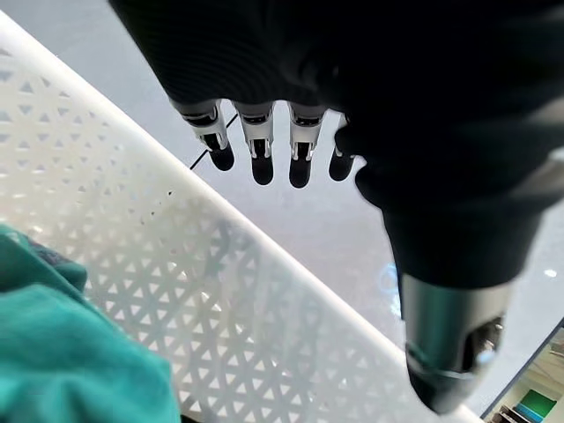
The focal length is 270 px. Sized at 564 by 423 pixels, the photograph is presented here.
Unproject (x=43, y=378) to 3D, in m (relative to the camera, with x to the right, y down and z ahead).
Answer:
(-0.092, 0.057, 0.103)

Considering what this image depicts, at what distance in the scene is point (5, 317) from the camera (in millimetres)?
105

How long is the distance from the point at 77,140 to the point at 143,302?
0.117 meters

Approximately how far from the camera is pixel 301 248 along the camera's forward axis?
0.498 meters

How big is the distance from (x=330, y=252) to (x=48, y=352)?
42.3cm

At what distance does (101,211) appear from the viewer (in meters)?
0.193

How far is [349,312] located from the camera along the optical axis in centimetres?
18.6

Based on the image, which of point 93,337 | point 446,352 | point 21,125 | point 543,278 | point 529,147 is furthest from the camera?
point 543,278

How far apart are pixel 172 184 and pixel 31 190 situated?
0.300 ft

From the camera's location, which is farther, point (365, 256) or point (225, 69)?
point (365, 256)

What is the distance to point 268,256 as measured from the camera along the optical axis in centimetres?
18.9

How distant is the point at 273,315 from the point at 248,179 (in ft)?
1.241

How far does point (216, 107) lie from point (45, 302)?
5.06 inches

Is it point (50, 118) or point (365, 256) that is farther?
point (365, 256)

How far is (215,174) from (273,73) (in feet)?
1.495

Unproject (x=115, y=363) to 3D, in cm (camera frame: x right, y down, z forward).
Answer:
(-7.2, 5.7, 11.6)

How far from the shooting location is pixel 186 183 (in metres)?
0.194

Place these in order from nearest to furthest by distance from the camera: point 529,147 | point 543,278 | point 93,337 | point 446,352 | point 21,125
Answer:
point 529,147, point 446,352, point 93,337, point 21,125, point 543,278

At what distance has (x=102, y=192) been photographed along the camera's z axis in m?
0.193

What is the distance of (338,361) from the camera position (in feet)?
0.590

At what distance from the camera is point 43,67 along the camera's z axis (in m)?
0.140

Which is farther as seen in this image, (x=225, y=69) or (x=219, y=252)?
(x=219, y=252)

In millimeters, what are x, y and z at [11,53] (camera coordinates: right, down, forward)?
(-129, -81, 125)
